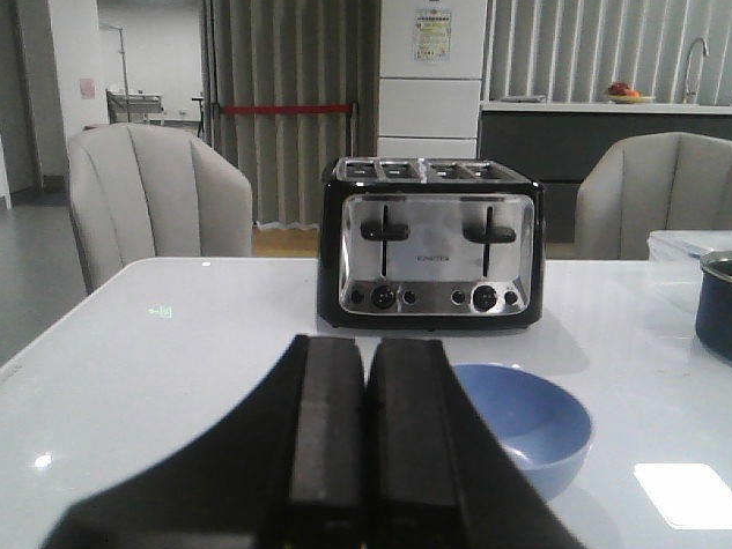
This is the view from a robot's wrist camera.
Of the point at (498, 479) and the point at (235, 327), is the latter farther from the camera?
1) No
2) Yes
2
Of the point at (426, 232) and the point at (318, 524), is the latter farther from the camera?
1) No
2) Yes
1
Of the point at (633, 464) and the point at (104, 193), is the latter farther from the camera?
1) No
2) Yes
2
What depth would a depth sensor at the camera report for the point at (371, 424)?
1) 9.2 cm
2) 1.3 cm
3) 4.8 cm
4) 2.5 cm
1
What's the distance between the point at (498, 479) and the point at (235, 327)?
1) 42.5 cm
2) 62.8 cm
2
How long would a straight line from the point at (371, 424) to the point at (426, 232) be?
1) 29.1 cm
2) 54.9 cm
2
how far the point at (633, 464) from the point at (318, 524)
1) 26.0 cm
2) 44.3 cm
2
